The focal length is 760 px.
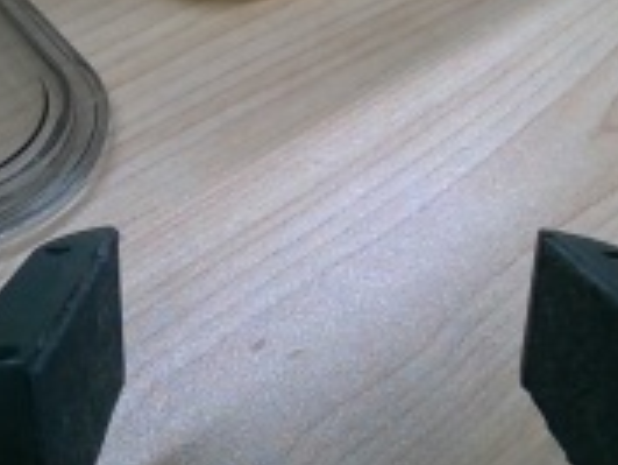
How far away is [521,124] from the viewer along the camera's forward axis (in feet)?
0.535

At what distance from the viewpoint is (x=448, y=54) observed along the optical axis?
0.575 ft

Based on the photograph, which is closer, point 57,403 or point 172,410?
point 57,403

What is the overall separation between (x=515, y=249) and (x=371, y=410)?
0.043 metres

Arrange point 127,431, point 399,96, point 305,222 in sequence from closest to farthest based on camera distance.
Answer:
point 127,431 < point 305,222 < point 399,96

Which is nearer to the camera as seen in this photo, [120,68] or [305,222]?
[305,222]

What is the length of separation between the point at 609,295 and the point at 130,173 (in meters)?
0.097

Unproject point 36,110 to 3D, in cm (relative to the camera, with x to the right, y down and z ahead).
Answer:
(-5.7, -2.6, 15.5)

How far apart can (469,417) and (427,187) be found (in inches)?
1.89

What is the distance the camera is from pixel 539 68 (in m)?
0.174

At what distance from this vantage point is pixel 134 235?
140 millimetres

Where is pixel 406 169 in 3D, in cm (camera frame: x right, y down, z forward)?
(1.9, -1.3, 15.4)

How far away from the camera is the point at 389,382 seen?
0.125 m

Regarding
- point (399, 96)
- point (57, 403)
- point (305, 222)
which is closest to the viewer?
point (57, 403)

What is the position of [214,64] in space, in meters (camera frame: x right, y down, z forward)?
(-0.021, -0.038, 0.169)

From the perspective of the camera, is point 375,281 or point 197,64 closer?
point 375,281

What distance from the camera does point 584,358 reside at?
0.283ft

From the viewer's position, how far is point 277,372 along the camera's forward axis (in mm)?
125

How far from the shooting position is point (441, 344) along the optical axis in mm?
130

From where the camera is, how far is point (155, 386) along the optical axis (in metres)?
0.122

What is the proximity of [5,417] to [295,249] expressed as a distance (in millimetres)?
80
